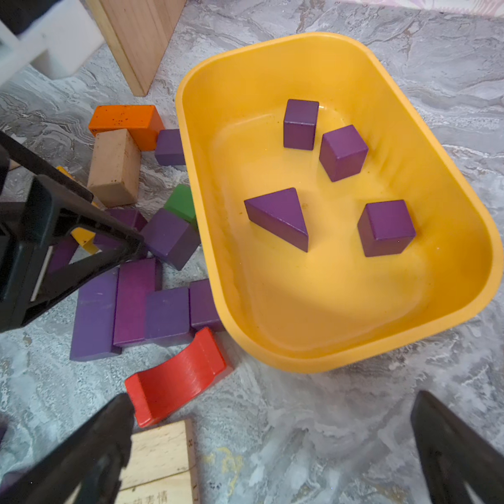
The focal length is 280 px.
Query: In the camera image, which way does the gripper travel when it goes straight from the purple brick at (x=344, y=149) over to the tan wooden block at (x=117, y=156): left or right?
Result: left
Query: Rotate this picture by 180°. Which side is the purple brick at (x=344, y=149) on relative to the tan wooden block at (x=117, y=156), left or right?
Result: left
